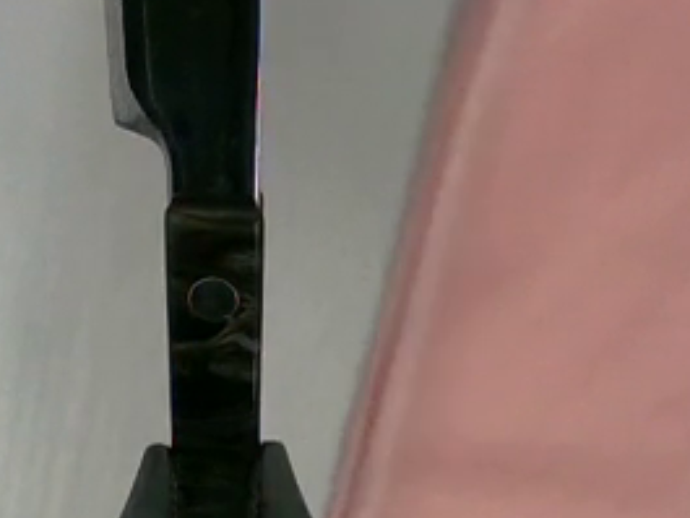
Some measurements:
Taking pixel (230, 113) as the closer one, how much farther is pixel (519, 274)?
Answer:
About 17.0 centimetres
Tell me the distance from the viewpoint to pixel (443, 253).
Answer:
About 26.8 centimetres
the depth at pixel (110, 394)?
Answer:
About 25.0 centimetres
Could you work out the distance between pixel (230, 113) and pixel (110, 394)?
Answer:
About 15.9 centimetres
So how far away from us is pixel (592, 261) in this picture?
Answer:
About 28.3 centimetres
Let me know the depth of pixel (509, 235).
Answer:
About 27.3 centimetres
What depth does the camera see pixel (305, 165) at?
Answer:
About 25.2 centimetres
